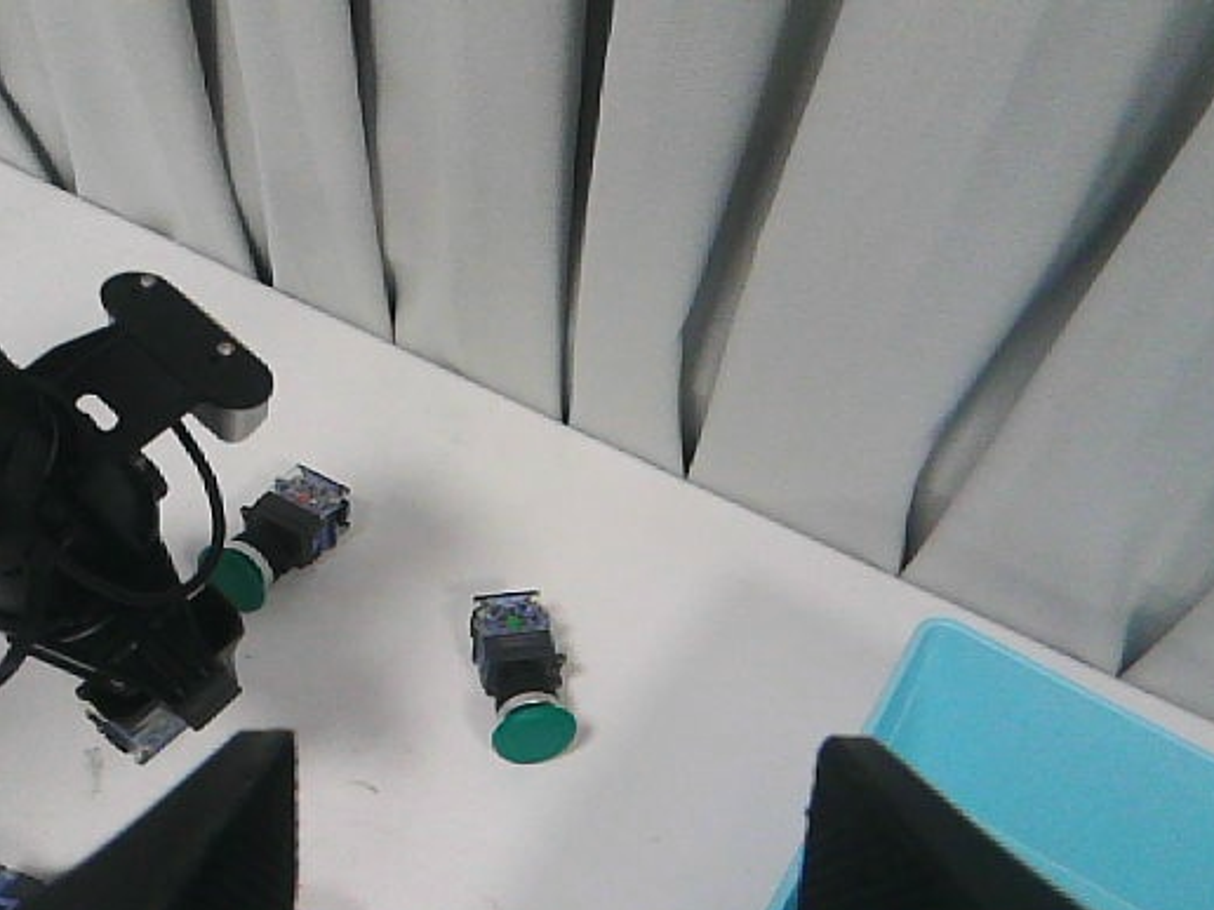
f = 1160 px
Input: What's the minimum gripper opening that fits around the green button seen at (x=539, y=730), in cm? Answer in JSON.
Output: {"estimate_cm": 3.7}
